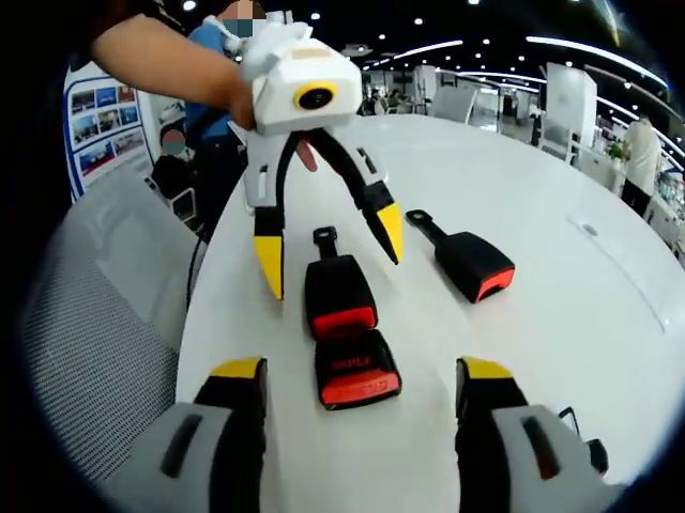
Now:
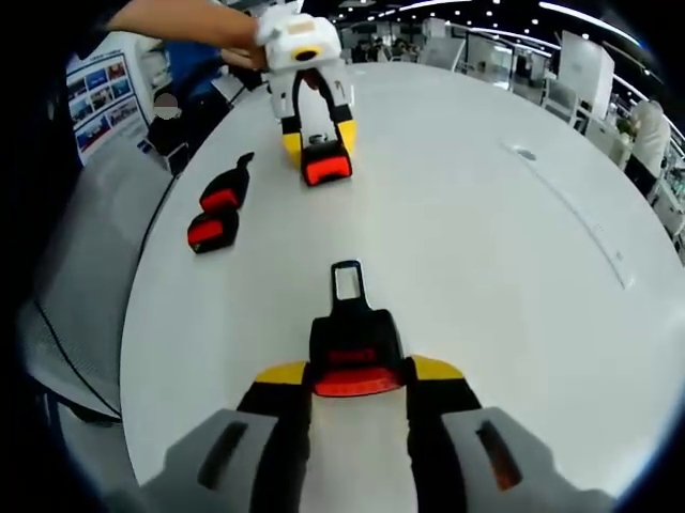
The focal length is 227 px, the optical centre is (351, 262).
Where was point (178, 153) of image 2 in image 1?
[183, 198]
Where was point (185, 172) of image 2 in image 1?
[217, 236]
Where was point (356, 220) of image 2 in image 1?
[532, 343]
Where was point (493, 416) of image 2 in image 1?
on the gripper
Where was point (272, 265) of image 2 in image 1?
hidden
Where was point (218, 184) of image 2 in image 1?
[333, 290]
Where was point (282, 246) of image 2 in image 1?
hidden
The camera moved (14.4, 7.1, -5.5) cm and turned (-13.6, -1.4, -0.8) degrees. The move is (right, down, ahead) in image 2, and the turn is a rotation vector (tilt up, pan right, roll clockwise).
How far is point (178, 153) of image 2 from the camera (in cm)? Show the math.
Match in image 1: (183, 198)
Lens distortion: too large to triangulate
Estimated depth ≈ 127.0 cm
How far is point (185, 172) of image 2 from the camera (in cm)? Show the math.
Match in image 1: (217, 236)
Lens distortion: too large to triangulate
Estimated depth ≈ 35.1 cm
